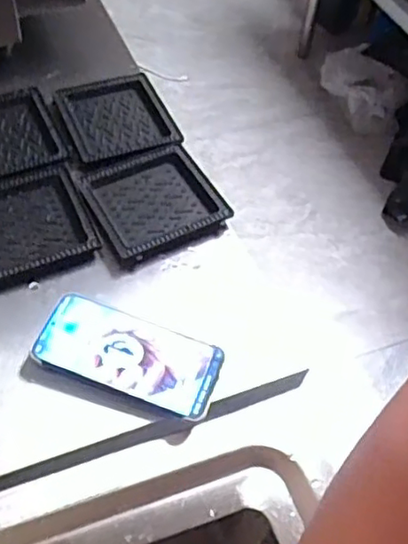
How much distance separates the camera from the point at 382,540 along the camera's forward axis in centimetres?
31.3

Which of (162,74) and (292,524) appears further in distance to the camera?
(162,74)

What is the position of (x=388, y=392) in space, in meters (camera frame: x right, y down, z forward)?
(0.505, 0.332, 1.789)

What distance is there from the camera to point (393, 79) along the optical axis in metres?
2.301

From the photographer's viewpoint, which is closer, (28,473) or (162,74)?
(28,473)

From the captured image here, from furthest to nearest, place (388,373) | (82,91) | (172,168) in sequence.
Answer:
(388,373) > (82,91) > (172,168)

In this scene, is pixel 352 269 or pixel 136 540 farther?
pixel 352 269

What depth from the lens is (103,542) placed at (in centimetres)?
51.5

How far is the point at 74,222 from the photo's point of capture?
688 mm

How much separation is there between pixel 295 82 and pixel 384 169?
631 millimetres

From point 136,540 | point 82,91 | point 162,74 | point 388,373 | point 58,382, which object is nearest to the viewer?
point 136,540

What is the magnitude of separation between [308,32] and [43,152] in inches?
87.86

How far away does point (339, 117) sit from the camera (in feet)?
7.675

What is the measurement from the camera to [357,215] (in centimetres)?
217.6

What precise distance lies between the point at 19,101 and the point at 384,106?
173.9 centimetres

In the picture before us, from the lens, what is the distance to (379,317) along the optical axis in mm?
1898

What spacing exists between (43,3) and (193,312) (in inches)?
44.09

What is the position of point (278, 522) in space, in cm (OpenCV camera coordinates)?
(6.2, 20.8, 53.5)

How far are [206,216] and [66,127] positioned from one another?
0.230m

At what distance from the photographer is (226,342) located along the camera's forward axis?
181.9 cm

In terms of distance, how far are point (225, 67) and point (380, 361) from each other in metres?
1.405

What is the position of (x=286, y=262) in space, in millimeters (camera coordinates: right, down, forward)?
(248, -30, 1936)

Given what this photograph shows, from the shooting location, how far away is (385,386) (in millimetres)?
1796
